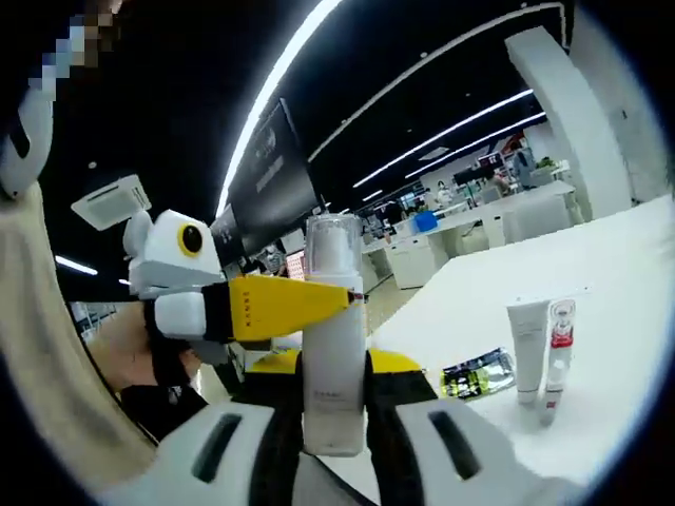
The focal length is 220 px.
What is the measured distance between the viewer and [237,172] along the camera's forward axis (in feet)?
2.67

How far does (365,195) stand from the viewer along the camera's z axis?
596.0 centimetres

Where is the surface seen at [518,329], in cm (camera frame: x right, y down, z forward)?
(23.4, 9.9, 19.9)

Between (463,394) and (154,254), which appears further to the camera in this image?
(463,394)

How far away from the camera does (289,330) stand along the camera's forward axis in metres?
0.08

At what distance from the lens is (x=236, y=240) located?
136.1 cm

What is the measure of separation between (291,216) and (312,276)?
53.5cm

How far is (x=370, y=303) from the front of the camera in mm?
3288

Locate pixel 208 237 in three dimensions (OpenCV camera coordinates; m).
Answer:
(-0.108, -0.012, 0.167)

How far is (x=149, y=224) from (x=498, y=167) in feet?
17.30

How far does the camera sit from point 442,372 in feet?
1.27

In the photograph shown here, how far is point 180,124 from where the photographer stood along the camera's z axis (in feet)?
5.00

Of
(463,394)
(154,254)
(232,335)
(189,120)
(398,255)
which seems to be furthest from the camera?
(398,255)

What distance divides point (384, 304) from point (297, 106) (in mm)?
2853

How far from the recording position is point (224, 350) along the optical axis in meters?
0.10

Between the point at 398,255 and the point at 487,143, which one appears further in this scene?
the point at 487,143

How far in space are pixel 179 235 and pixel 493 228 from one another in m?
2.51

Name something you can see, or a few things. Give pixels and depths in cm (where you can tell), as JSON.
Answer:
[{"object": "white bottle", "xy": [333, 348], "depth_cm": 8.6}, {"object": "white table", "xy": [622, 274]}]
